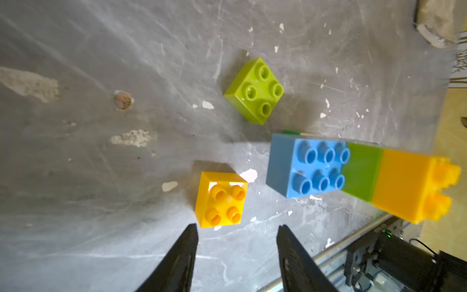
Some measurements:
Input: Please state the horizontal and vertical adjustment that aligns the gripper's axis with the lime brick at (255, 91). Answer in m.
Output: Right 0.014 m; up 0.068 m
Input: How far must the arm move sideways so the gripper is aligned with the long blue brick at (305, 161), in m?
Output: Right 0.038 m
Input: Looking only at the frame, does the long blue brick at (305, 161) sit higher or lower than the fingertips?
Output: Higher
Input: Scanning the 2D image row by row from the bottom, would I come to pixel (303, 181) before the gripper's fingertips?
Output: No
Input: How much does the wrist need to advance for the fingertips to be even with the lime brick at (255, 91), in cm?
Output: About 4.9 cm
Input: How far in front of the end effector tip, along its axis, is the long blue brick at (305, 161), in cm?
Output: About 1.1 cm
